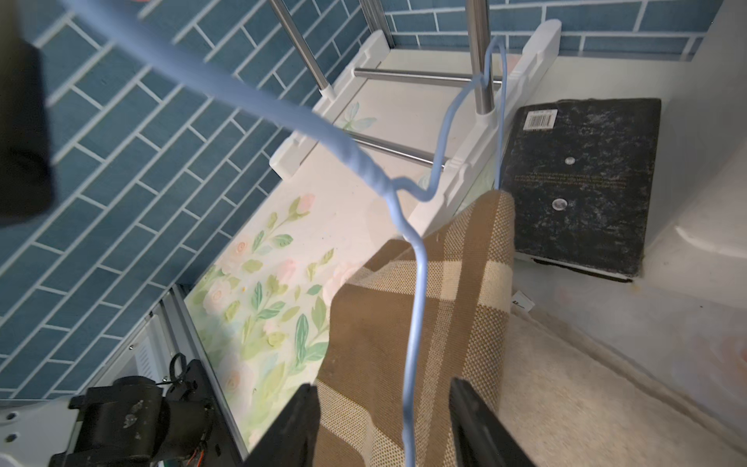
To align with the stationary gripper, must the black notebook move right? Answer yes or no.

No.

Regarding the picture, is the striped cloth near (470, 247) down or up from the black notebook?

Down.

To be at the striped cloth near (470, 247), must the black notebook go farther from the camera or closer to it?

Closer.

